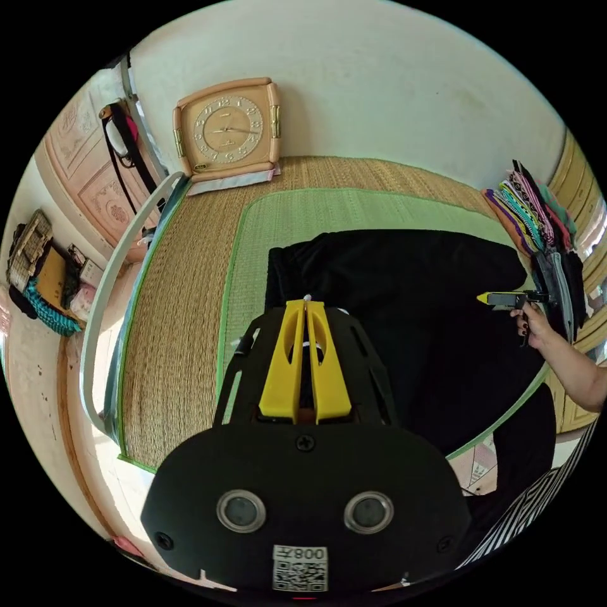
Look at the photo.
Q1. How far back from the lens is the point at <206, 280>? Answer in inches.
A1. 14.3

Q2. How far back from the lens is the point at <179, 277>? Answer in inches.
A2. 14.4

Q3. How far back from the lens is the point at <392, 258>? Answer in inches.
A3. 14.5

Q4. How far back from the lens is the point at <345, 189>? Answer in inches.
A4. 19.1

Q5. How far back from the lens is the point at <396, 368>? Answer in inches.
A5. 10.7

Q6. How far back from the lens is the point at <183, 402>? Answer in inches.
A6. 10.2

